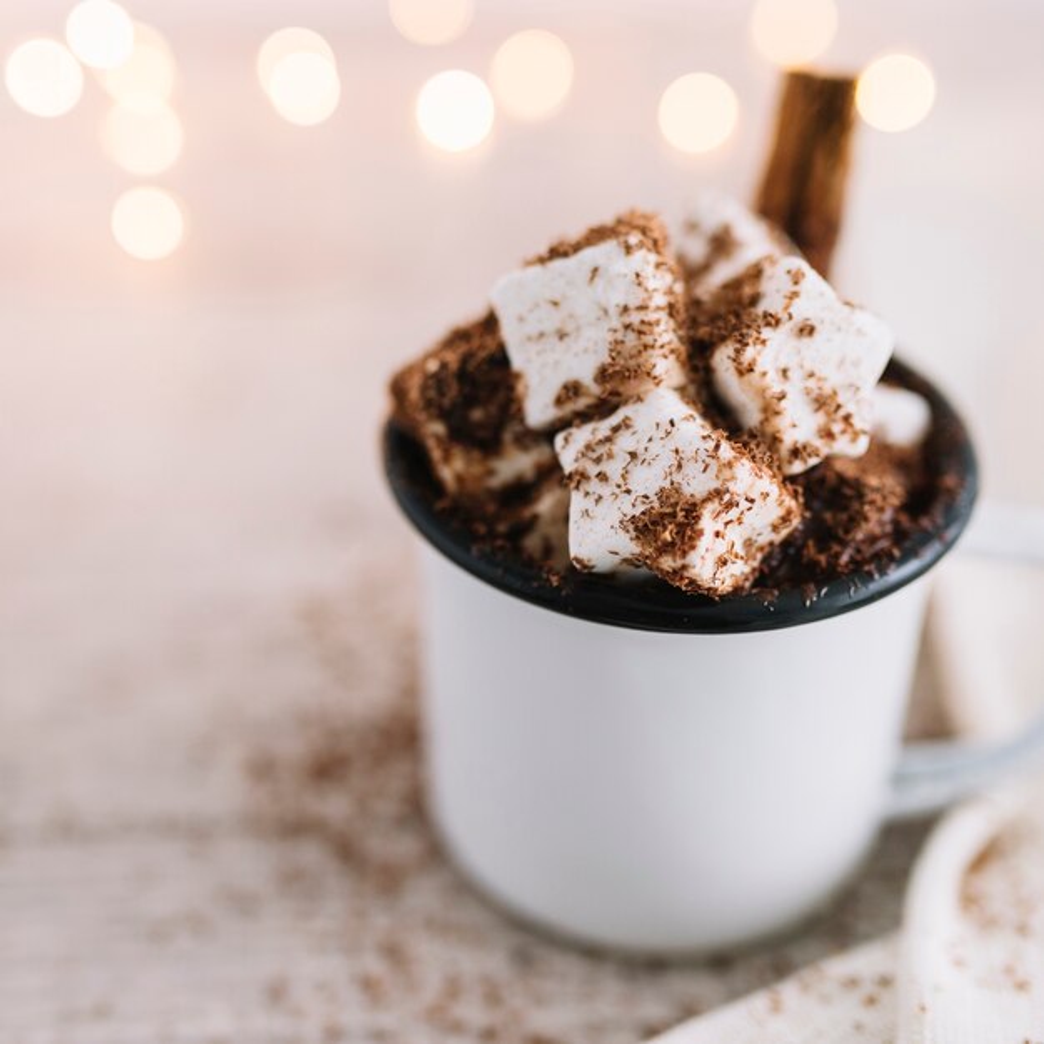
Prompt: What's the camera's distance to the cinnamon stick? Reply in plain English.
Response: Measured from the camera, the cinnamon stick is 30.3 cm away.

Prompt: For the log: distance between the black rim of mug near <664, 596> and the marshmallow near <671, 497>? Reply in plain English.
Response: From the black rim of mug near <664, 596> to the marshmallow near <671, 497> it is 1.4 cm.

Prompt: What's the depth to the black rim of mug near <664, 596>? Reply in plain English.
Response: The black rim of mug near <664, 596> lies at roughly 24.7 cm from the camera.

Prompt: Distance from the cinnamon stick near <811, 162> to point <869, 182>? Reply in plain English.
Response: The vector from point <869, 182> to the cinnamon stick near <811, 162> has a length of 13.6 cm.

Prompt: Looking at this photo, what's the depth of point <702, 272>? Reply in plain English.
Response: Point <702, 272> sits 28.0 cm from the camera.

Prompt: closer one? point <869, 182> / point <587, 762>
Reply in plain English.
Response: Of point <869, 182> and point <587, 762>, the lower depth value goes to point <587, 762>.

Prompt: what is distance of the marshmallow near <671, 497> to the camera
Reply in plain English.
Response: The marshmallow near <671, 497> is at a depth of 24.1 cm.

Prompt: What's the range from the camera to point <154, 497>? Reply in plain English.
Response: From the lens, point <154, 497> is about 40.2 cm away.

